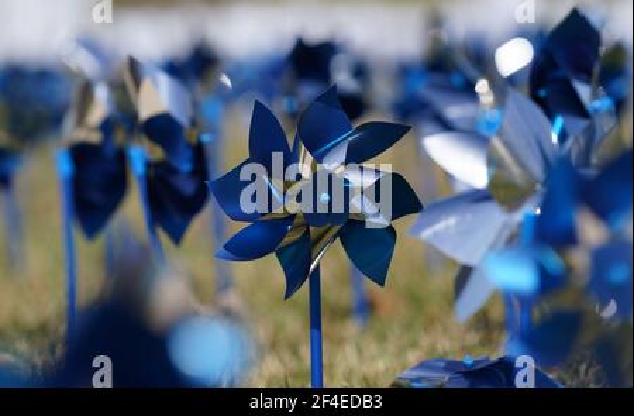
<question>Determine the physical width of the dark blue pinwheel seen at x=317, y=215.</question>
<answer>Roughly 0.12 m</answer>
<question>Please compare the dark blue pinwheel seen at x=317, y=215 and the pinwheel stick seen at x=68, y=236 and say which is nearer to the camera.</question>
<answer>The dark blue pinwheel</answer>
<question>Estimate the camera's range to the blurred pinwheel seen at x=490, y=184.</question>
<answer>Roughly 1.21 m</answer>
<question>Does the pinwheel stick seen at x=68, y=236 measure less than 0.02 m from side to side? True or false?</question>
<answer>True</answer>
